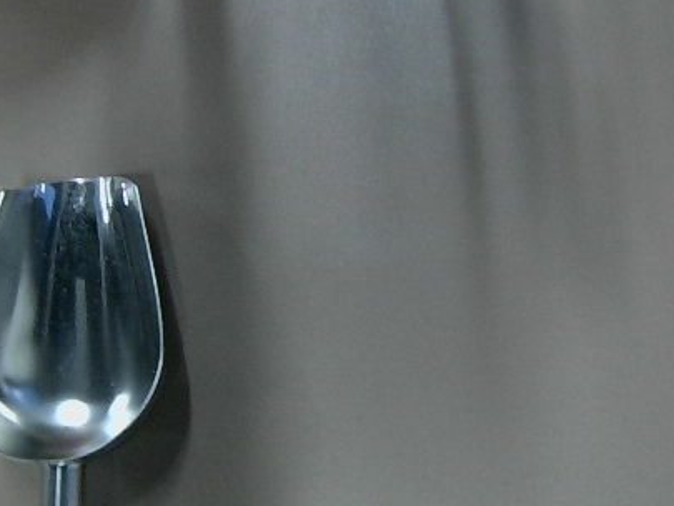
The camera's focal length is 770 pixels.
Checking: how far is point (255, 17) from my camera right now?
426 millimeters.
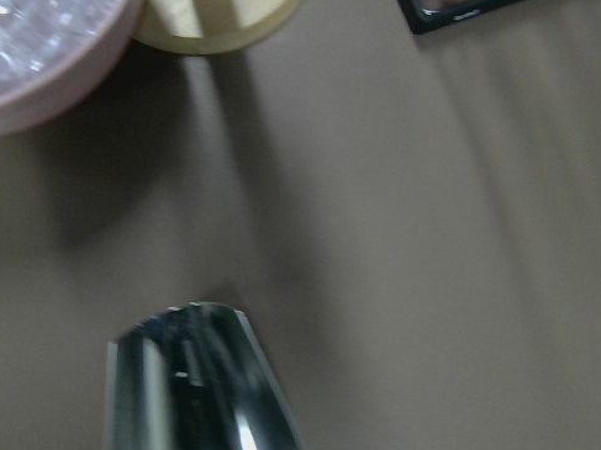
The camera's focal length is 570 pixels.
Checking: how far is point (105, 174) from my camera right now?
339 millimeters.
